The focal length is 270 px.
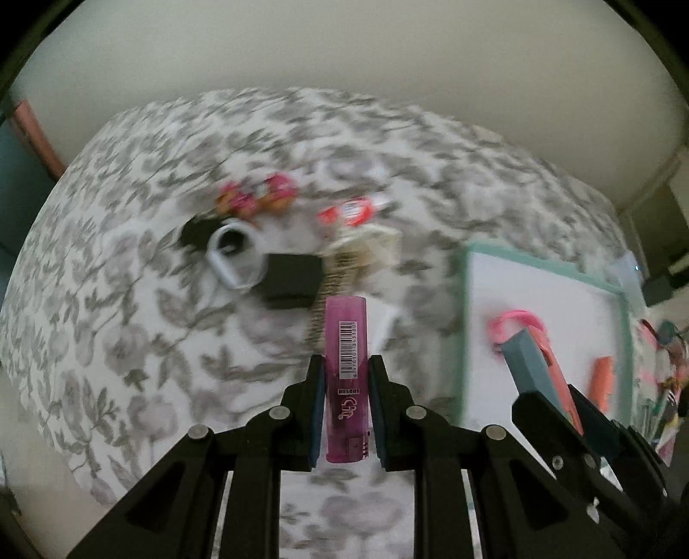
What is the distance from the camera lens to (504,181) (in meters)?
0.29

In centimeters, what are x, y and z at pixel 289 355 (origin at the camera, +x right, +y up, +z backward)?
(-4.4, -4.9, -21.0)

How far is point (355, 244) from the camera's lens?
19.3 cm

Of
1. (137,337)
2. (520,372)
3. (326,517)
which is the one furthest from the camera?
(137,337)

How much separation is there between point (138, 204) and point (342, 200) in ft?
0.91

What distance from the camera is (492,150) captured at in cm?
31.5

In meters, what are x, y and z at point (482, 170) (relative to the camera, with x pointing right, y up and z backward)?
(0.188, 0.169, -0.295)

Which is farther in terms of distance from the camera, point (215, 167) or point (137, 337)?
point (215, 167)

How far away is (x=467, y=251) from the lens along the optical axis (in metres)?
0.21

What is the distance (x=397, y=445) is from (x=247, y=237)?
0.763 feet

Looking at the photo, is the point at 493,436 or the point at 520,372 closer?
the point at 493,436

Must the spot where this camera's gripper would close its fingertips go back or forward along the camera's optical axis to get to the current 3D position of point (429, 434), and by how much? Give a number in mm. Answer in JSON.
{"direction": "back", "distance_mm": 63}

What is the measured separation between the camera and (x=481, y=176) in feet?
0.95

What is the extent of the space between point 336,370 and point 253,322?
4.98 inches

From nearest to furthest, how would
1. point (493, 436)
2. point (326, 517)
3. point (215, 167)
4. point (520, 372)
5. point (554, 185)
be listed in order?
point (493, 436)
point (520, 372)
point (326, 517)
point (215, 167)
point (554, 185)

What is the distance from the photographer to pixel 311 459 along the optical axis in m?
0.07

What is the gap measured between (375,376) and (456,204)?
9.64 inches

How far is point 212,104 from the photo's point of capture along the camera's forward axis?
0.35m

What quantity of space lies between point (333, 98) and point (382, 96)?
8.4 cm

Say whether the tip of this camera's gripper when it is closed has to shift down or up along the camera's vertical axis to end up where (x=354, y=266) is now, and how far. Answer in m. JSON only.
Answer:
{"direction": "up", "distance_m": 0.056}

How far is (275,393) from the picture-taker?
199 millimetres

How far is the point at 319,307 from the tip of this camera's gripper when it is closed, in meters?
0.07

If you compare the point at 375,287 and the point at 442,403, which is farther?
the point at 375,287

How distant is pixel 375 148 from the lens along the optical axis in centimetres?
29.5

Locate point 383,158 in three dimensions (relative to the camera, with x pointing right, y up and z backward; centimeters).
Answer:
(4.6, 15.6, -27.1)

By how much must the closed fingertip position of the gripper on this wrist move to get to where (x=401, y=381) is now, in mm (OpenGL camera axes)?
(47, -36, -75)

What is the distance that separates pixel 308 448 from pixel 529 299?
0.873 feet
